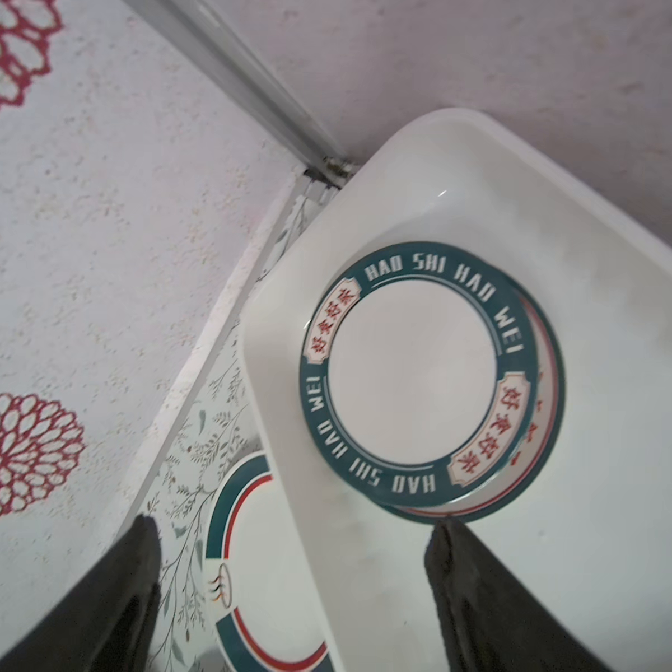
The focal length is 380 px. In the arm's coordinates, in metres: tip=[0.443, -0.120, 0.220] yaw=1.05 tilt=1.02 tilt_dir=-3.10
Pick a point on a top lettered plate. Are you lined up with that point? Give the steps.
Top lettered plate: pixel (413, 378)
Where the gripper would land if lowered straight down: (504, 506)
Offset right in the picture ≈ -0.054 m
Offset up in the picture ≈ 0.084 m
Picture right, in the arm's axes = (cos(yaw), sin(yaw)) = (cos(1.05), sin(1.05)) = (0.498, 0.867)
Picture up, in the arm's axes = (-sin(yaw), cos(yaw)) = (-0.867, 0.498)
Move = offset right × picture right + offset up × picture up = -0.054 × (0.498, 0.867) + 0.084 × (-0.867, 0.498) = (-0.100, -0.005) m
New position = tip + move = (0.443, -0.120) + (-0.100, -0.005) = (0.343, -0.125) m
Distance to move = √((-0.100)² + (-0.005)²) = 0.100 m
Lined up (within 0.02 m)? 0.100 ≥ 0.02, so no
